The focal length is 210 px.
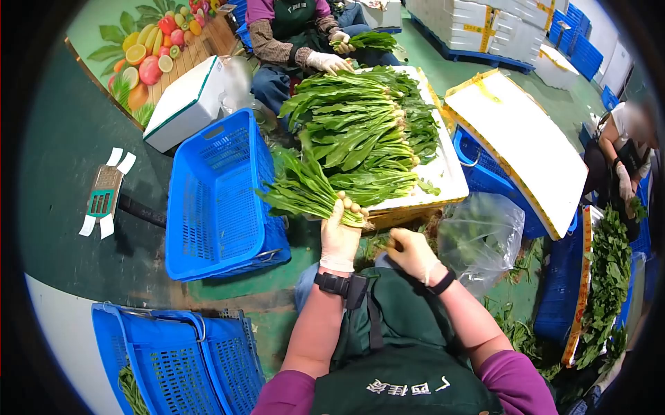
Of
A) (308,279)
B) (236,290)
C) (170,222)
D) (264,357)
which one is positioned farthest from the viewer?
(236,290)

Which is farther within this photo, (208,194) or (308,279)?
(208,194)

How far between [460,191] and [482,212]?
0.191 m

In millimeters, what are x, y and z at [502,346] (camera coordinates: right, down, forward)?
(283, 251, 229)

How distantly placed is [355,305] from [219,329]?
567mm

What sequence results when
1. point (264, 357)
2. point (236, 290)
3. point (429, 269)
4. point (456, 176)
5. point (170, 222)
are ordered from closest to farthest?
1. point (429, 269)
2. point (456, 176)
3. point (170, 222)
4. point (264, 357)
5. point (236, 290)

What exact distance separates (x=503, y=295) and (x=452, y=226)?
44.4 centimetres

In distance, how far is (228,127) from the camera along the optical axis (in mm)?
763

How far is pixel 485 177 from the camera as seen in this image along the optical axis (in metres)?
0.573

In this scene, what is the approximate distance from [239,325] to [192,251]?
360mm

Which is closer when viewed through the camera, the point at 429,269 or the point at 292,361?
the point at 292,361

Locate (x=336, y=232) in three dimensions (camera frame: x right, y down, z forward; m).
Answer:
(-0.011, 0.053, 0.400)

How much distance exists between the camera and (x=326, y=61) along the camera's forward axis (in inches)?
24.23

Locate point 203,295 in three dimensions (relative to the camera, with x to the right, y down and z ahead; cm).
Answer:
(-72.4, 48.0, 86.1)

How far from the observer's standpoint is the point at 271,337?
75.7 cm

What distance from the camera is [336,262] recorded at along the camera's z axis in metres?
0.387

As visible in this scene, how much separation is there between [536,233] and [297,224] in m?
1.096

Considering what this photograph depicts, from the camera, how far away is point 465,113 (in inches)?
22.02

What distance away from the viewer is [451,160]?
1.754 feet

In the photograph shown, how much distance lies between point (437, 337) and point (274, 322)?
67.2 cm

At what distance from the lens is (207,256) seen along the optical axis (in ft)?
2.388

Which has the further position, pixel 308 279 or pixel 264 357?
pixel 264 357

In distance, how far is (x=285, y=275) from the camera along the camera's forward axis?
2.814 ft
